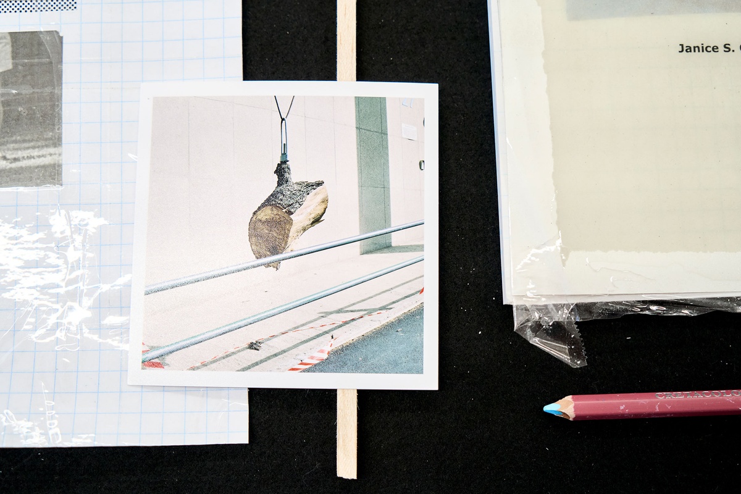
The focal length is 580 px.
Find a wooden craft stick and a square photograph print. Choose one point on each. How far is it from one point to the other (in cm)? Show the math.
Wooden craft stick: at (347, 433), depth ≈ 18.0 cm
Square photograph print: at (286, 236), depth ≈ 18.4 cm
Offset across the image ≈ 6.5 cm
Depth offset = 18.4 - 18.0 = 0.4 cm
Straight-line distance = √(offset across the image² + depth offset²) = √(6.5² + 0.4²) = 6.5 cm
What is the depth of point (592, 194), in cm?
18.2
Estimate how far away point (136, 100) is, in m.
0.19
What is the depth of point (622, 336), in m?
0.19
